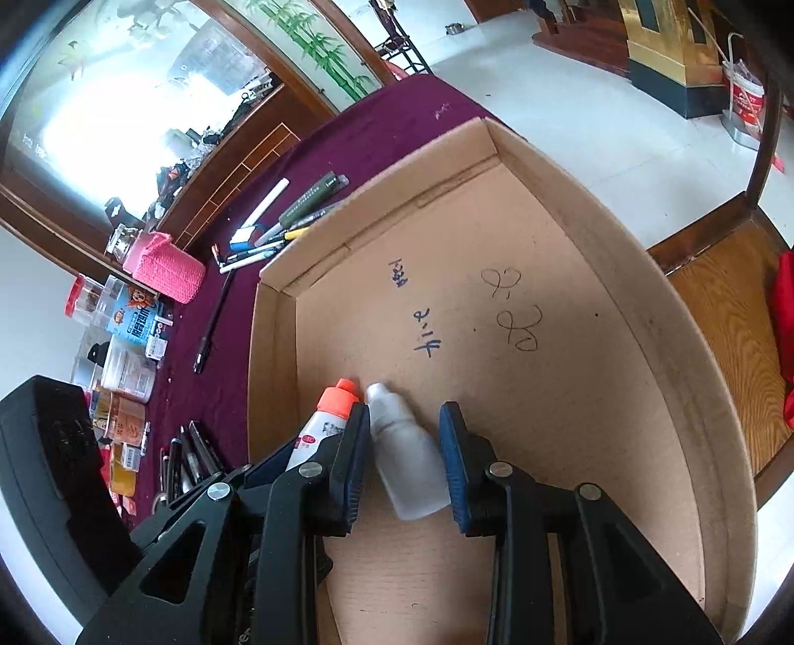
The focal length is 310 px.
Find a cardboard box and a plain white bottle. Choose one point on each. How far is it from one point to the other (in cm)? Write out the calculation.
Cardboard box: at (569, 352), depth ≈ 11.5 cm
Plain white bottle: at (409, 462), depth ≈ 11.7 cm
Gap in the image plane ≈ 8.1 cm
Depth gap = 11.7 - 11.5 = 0.2 cm
Distance = √(gap in the image plane² + depth gap²) = √(8.1² + 0.2²) = 8.1 cm
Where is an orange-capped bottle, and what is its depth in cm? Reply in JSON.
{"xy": [332, 415], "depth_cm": 15.1}
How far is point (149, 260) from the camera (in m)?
0.336
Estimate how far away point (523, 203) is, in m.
0.154
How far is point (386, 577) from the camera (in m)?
0.118
